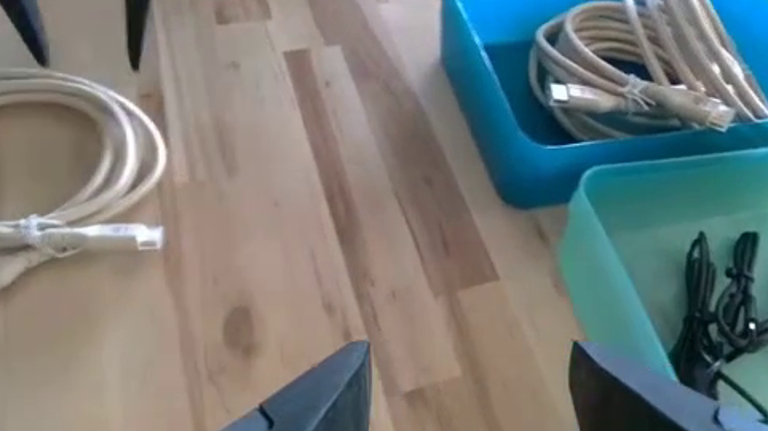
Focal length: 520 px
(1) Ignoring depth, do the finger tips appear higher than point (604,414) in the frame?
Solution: Yes.
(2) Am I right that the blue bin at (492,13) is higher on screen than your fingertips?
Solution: Yes.
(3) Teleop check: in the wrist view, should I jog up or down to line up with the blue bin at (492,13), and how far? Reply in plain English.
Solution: 10.4 cm up in the wrist view.
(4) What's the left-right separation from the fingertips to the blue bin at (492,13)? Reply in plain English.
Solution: Roughly 3.7 cm to the right.
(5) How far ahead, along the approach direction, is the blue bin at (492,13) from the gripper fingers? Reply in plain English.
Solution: About 33.9 cm, forward only.
